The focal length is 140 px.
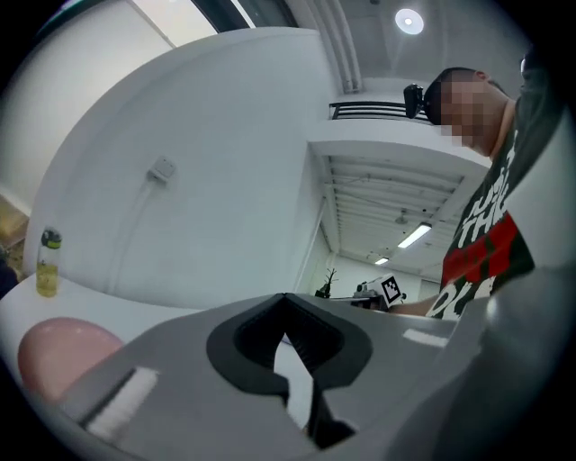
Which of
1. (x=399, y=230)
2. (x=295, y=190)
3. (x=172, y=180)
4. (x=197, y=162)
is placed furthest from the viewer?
(x=399, y=230)

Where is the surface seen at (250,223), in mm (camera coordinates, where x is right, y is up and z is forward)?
(-230, 33, 869)

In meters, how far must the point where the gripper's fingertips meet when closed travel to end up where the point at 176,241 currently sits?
0.600

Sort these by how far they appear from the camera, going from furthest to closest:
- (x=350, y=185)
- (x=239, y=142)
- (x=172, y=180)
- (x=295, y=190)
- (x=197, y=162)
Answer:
(x=350, y=185) > (x=295, y=190) > (x=239, y=142) > (x=197, y=162) > (x=172, y=180)

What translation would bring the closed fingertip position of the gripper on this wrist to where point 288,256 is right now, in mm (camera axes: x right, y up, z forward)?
(21, -252, 1379)

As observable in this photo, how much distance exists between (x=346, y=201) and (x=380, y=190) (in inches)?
27.83

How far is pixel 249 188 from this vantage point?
797mm

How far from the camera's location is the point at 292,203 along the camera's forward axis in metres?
1.305

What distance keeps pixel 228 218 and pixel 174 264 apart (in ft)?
1.153

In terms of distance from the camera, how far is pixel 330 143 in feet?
4.054

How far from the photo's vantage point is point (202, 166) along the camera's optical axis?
1.689ft

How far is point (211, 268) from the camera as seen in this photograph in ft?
2.147

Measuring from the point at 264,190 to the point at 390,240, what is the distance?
352.2cm

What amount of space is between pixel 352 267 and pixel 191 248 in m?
4.945

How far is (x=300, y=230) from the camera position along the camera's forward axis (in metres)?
1.631

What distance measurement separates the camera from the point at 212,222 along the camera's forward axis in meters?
0.628

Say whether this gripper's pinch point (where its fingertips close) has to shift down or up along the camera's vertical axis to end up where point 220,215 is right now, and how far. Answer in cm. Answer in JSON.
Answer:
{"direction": "up", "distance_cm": 12.1}

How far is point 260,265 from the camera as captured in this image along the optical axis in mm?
1052

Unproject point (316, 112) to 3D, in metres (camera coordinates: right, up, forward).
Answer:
(0.383, 1.457, 1.377)

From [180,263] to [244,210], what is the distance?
45.0cm

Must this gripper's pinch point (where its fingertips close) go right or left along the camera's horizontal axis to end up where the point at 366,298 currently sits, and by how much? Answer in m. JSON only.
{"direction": "right", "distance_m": 0.173}

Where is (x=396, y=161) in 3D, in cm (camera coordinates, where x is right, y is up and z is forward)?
(136.2, 82.9, 129.7)

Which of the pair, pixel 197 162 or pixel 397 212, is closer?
pixel 197 162

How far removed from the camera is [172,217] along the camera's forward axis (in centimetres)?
45.4

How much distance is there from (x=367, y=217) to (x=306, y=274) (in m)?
1.784

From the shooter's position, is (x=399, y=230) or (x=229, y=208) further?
(x=399, y=230)
